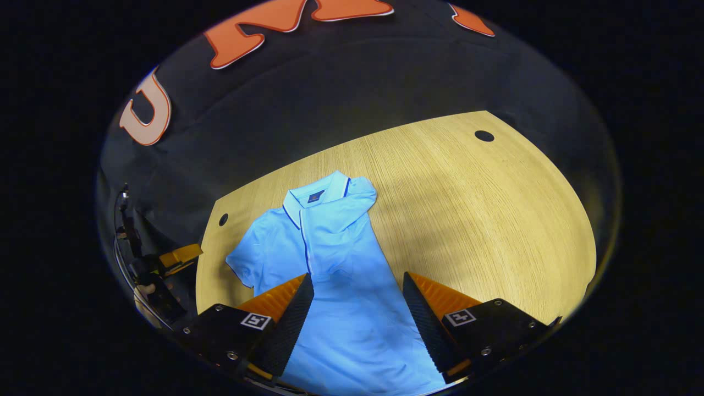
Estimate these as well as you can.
depth reading for the light blue polo shirt at column 330, row 264	27.3 cm.
depth reading for the wooden table at column 483, row 220	23.0 cm.
depth reading for the spot at pixel column 471, row 163	30.5 cm.
depth reading for the spot at pixel column 220, row 213	52.7 cm.
depth reading for the spot at pixel column 276, row 248	34.2 cm.
depth reading for the spot at pixel column 370, row 176	38.0 cm.
point-to-point distance the spot at pixel column 276, row 248–the spot at pixel column 265, row 304	28.0 cm.
the spot at pixel column 265, row 192 minus the spot at pixel column 235, row 245 depth	9.1 cm.
